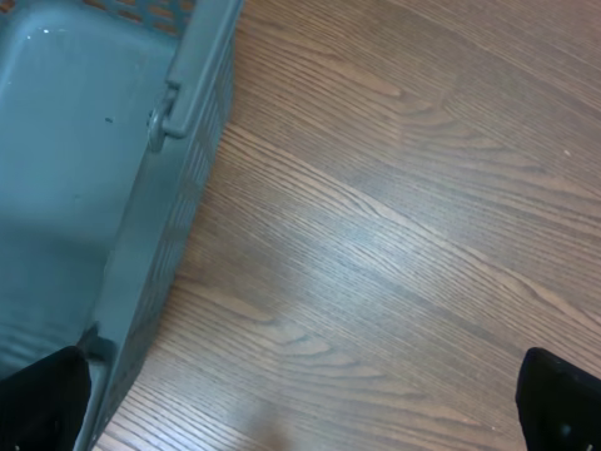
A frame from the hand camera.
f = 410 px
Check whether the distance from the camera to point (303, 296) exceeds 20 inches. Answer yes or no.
No.
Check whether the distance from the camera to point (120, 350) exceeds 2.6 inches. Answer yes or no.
Yes.
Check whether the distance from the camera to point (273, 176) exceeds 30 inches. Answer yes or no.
No.
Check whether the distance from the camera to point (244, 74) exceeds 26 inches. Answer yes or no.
No.
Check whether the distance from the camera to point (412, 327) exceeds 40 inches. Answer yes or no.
No.
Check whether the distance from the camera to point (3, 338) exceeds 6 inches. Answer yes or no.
Yes.
